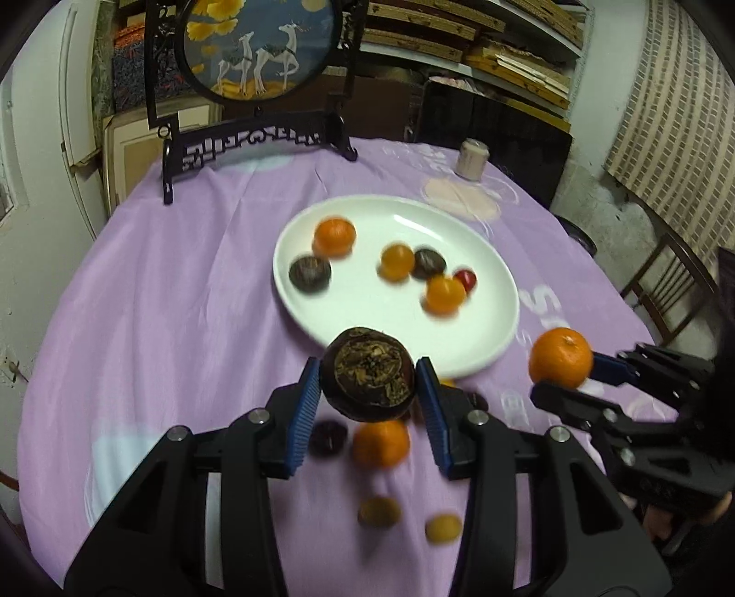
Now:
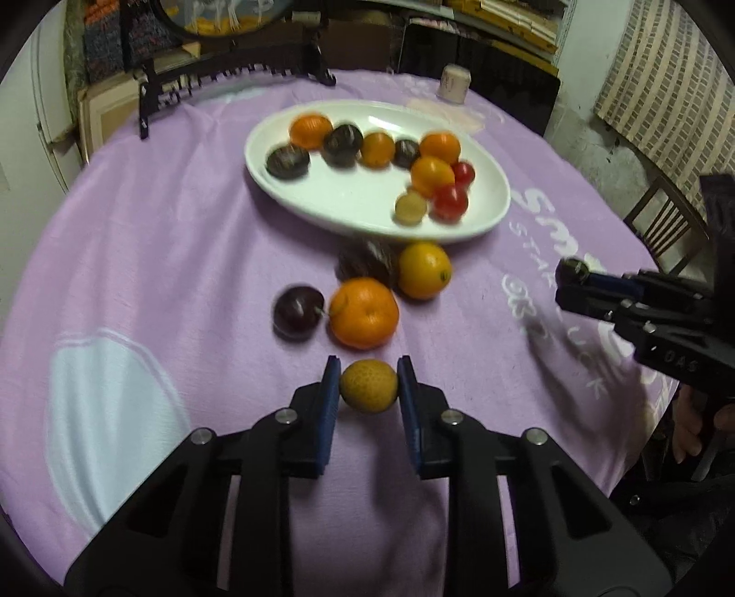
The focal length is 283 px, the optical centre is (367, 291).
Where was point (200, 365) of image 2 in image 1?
hidden
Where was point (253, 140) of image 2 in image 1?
[279, 248]
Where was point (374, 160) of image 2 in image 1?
[393, 274]
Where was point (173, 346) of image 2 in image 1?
hidden
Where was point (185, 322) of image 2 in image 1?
hidden
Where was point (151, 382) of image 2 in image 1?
hidden
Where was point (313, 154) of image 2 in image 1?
[334, 262]
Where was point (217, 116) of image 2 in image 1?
[241, 192]
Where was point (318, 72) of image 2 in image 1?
[340, 144]
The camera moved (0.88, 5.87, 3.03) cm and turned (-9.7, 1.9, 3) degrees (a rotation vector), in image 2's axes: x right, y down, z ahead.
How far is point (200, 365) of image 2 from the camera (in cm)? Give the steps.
Same point in image 1: hidden, so can't triangulate
Estimated depth ≈ 13.1 cm
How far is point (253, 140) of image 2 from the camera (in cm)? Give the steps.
Same point in image 1: (279, 248)
Lens distortion: too large to triangulate
Estimated depth ≈ 21.8 cm
